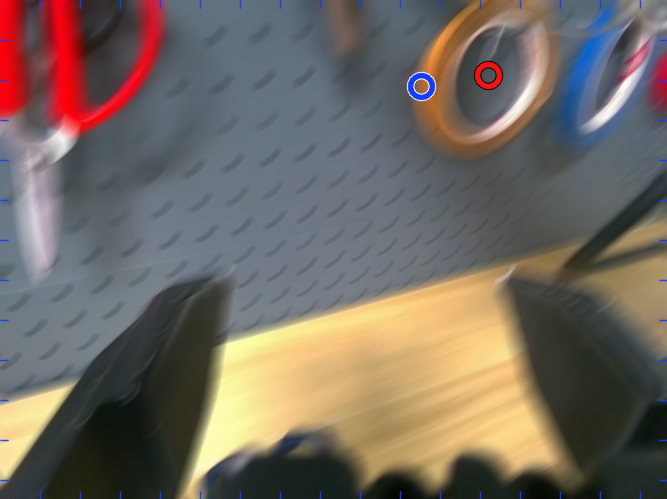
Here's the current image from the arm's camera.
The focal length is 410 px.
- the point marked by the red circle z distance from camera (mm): 286
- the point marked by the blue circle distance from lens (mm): 273
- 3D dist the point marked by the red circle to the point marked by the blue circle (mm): 54
